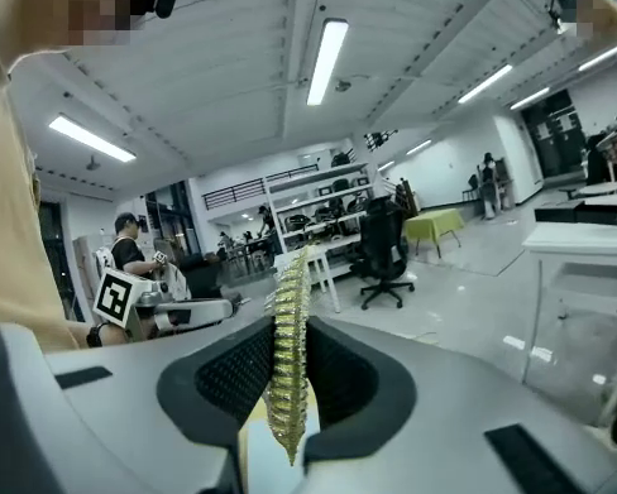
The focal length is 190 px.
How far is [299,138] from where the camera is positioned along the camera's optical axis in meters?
3.637

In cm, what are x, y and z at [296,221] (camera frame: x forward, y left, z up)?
(320.6, 20.2, 42.6)

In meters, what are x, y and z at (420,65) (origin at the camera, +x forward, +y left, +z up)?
(1.900, -1.748, 2.612)

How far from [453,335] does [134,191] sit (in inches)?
219.57

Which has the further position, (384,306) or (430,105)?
(430,105)

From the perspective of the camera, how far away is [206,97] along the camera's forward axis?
1.806 m

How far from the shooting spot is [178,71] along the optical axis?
4.048ft

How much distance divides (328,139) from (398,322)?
365.4 cm

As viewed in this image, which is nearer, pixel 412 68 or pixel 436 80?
pixel 412 68

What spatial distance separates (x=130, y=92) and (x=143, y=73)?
12.55 inches

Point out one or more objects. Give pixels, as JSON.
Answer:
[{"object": "yellow-green textured cloth", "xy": [287, 345]}]

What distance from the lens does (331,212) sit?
330.3 cm

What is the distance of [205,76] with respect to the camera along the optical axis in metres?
1.463

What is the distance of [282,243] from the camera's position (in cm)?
305.9

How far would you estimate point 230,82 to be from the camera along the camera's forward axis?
1.705 metres

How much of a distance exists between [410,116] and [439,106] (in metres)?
0.810

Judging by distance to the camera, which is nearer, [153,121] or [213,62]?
[213,62]

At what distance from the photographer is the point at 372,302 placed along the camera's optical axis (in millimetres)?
2282
